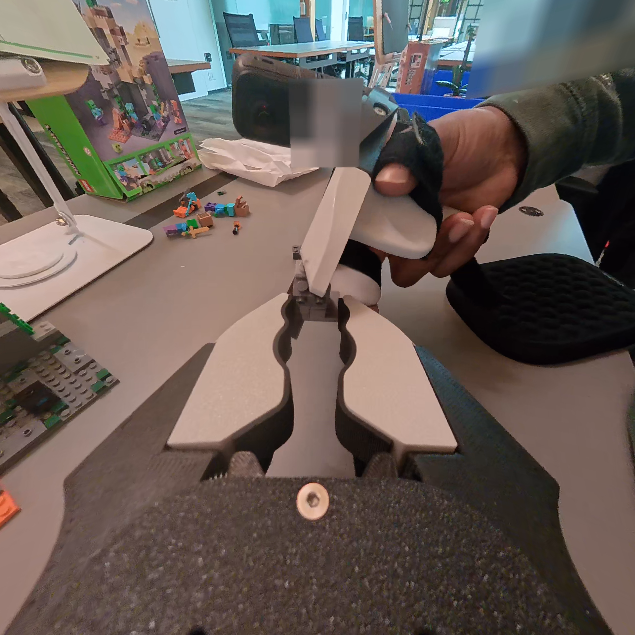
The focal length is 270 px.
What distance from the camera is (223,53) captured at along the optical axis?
16.236 ft

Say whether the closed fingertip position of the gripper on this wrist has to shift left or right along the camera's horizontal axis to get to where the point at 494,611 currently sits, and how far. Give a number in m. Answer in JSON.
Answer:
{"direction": "right", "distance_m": 0.026}

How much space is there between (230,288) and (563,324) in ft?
1.059

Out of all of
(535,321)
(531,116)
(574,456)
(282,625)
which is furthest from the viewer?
(535,321)

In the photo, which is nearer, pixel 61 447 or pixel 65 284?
pixel 61 447

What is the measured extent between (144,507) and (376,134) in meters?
0.150

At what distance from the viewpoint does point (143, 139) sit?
0.435m

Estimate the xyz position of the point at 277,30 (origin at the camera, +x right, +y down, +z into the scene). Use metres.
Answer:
(-0.743, -5.308, 4.929)

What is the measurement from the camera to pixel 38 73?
0.799 ft

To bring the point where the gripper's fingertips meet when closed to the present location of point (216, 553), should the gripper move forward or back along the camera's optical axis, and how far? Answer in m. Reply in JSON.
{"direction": "back", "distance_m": 0.101}

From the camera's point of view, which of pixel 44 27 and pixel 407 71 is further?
pixel 407 71

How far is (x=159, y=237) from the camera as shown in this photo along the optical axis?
36.6cm

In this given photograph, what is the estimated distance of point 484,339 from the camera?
0.806 ft

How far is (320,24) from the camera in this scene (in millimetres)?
4269

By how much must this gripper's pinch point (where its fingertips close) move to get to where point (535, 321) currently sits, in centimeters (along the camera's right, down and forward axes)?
(19.8, 1.3, 9.6)

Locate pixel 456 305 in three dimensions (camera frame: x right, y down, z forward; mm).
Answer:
(142, -12, 272)

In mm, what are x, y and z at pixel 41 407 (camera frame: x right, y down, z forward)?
(-198, 65, 191)

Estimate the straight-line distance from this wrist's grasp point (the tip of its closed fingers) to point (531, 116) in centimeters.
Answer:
16.5

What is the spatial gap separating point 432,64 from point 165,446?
1214 millimetres

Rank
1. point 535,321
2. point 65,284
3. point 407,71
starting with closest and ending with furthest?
point 535,321, point 65,284, point 407,71

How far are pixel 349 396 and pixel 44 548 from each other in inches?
8.05

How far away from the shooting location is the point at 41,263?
302mm

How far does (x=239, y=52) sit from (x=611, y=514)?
3.576 meters

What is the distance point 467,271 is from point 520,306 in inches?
2.25

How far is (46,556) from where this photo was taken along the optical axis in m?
0.145

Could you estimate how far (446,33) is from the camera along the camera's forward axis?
4.175m

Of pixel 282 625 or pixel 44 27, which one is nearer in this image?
pixel 282 625
